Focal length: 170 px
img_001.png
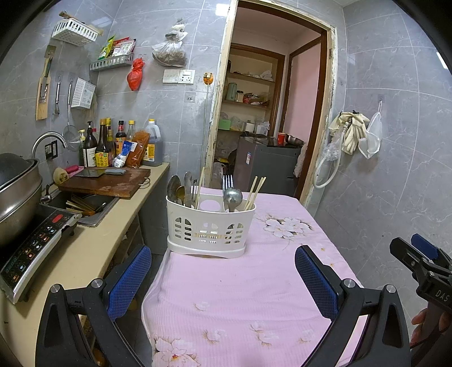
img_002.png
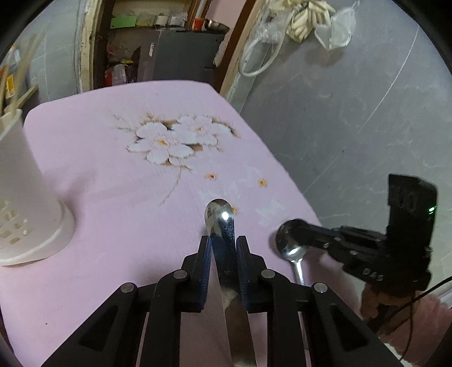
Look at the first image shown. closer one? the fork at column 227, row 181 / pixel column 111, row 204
fork at column 227, row 181

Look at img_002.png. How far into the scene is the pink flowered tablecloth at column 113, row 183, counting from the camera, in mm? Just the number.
172

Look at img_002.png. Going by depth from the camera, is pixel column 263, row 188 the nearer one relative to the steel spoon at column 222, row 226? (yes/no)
No

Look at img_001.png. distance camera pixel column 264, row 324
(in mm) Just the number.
230

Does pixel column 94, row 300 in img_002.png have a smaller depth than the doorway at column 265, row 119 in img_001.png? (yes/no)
Yes

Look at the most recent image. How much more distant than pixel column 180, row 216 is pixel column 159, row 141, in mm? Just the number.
59

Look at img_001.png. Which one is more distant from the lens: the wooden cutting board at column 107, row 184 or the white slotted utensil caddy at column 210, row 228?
wooden cutting board

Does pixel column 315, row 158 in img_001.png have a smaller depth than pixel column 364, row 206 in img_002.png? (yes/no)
No

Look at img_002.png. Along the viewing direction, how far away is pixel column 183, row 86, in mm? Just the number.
350

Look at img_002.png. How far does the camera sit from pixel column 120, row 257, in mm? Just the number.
133

